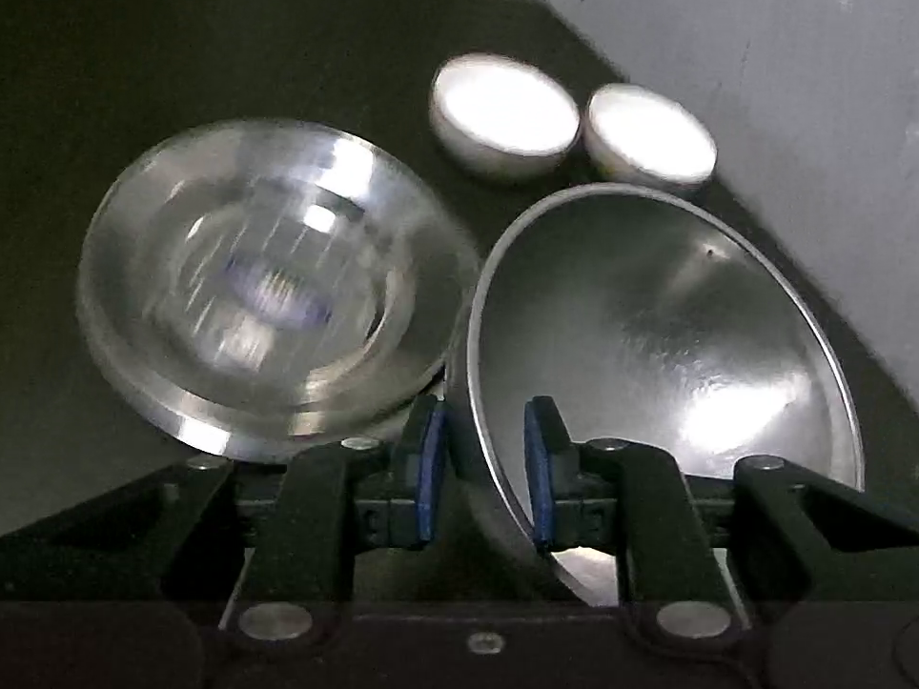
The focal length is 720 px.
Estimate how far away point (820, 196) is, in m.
0.425
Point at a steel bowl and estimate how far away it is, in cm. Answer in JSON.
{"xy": [274, 281], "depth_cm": 30.3}
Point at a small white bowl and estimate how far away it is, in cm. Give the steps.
Location: (506, 122)
Edge pixels: (431, 95), (573, 144)
Size in the image = √((573 - 431)² + (144 - 95)²) = 150 px
Actual size ≈ 8.2 cm
Depth = focal length × actual size / size in the image = 720 × 8.2 / 150 = 39.4 cm
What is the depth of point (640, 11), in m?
0.523
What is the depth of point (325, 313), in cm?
30.0
